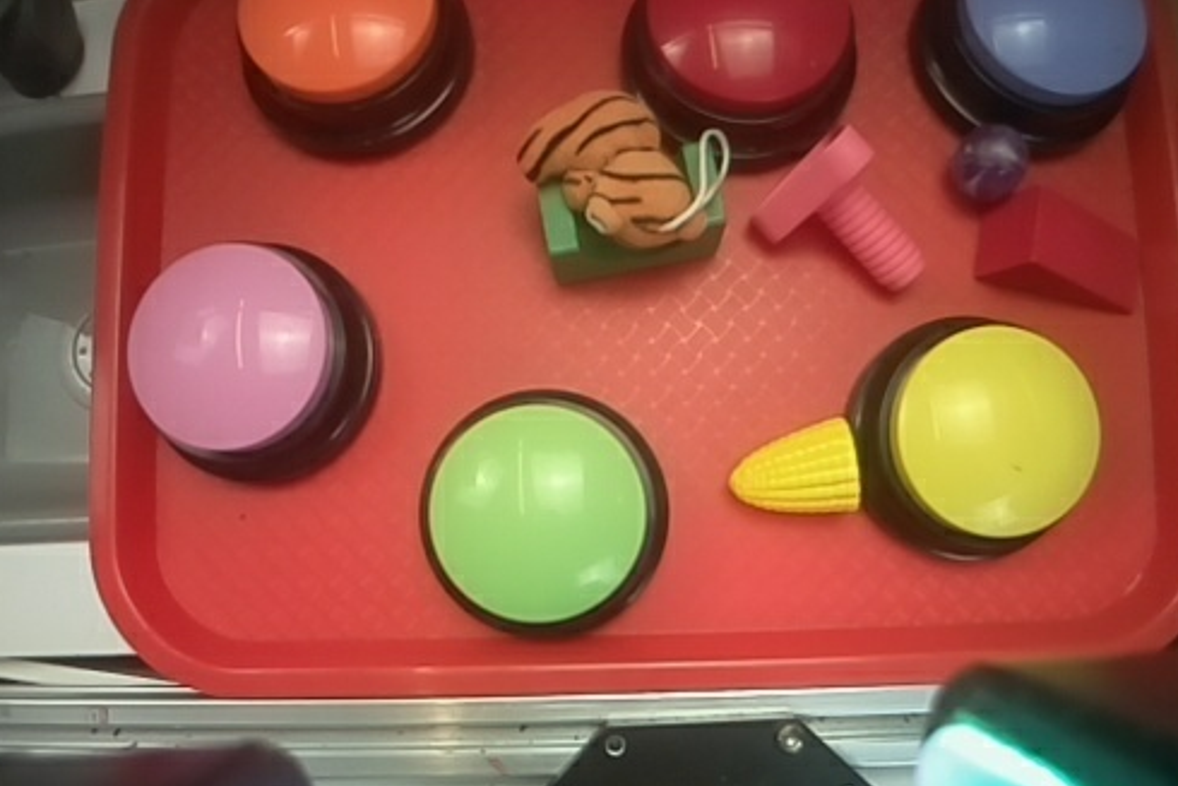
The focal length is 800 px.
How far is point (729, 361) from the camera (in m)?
0.293
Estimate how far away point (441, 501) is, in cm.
25.9
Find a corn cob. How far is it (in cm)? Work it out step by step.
Location: (801, 472)
Edge pixels: (739, 465), (857, 465)
Size in the image = 857 − 739 = 118 px
Physical size ≈ 4.0 cm
Distance from the camera = focal length × physical size ÷ size in the image = 800 × 4.0 ÷ 118 = 27.1 cm
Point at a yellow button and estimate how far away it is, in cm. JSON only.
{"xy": [994, 431], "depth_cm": 25.7}
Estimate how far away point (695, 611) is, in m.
0.289
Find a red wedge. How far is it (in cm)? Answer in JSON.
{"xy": [1058, 251], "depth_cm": 28.1}
